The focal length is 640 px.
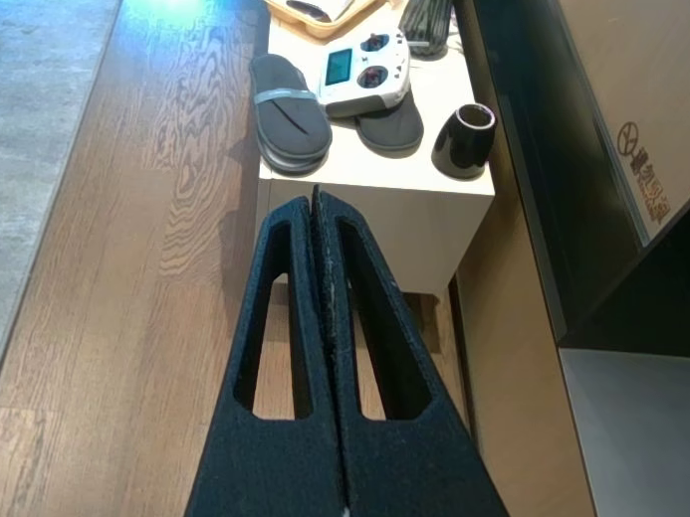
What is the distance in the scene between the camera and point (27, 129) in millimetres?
1500

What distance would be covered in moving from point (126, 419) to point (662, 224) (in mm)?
908

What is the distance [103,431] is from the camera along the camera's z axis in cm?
111.1

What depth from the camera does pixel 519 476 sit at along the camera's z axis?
1031 millimetres

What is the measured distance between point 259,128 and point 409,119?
0.844ft

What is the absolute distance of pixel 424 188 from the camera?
3.448 ft

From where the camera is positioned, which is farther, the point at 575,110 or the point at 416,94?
the point at 416,94

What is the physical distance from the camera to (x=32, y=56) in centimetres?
166.0

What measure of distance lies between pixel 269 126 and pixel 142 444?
61.0 centimetres

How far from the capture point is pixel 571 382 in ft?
2.991

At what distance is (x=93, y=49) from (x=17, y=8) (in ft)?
1.031

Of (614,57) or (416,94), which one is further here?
(416,94)

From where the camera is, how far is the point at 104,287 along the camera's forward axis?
1283 millimetres

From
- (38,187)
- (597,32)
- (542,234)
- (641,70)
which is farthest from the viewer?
(38,187)

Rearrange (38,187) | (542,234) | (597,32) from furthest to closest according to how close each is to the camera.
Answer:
(38,187)
(542,234)
(597,32)

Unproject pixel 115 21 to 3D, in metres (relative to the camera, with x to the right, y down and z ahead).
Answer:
(-0.694, -0.715, 1.805)

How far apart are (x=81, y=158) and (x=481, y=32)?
37.53 inches

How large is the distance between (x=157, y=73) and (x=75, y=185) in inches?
18.16

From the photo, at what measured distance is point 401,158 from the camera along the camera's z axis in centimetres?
107.3

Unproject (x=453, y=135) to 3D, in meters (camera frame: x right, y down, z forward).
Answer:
(0.166, -0.198, 1.042)

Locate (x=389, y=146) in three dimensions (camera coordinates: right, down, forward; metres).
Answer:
(0.067, -0.187, 1.065)

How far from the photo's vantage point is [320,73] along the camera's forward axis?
1.128 m

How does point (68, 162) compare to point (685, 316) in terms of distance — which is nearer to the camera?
point (685, 316)
